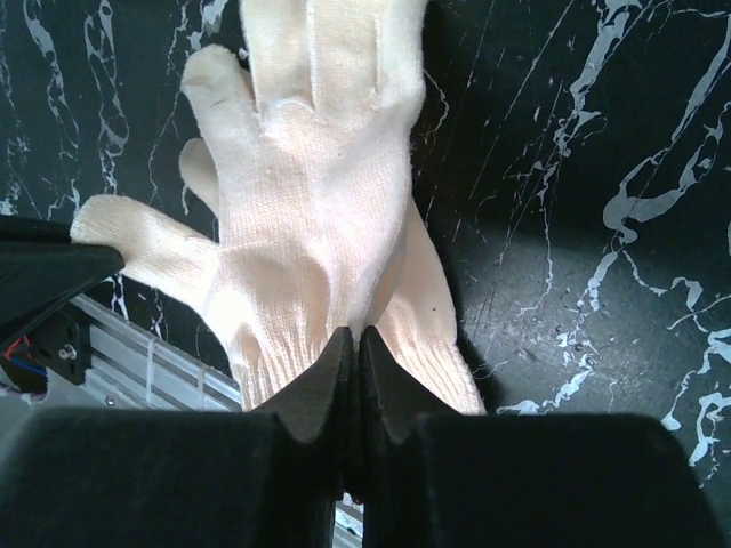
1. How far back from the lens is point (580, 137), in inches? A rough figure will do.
Roughly 7 inches from the viewpoint.
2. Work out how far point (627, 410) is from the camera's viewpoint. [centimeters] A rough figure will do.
The depth is 19 centimeters.
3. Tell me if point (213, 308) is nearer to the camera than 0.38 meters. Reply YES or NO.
YES
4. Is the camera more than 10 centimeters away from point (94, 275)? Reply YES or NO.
YES
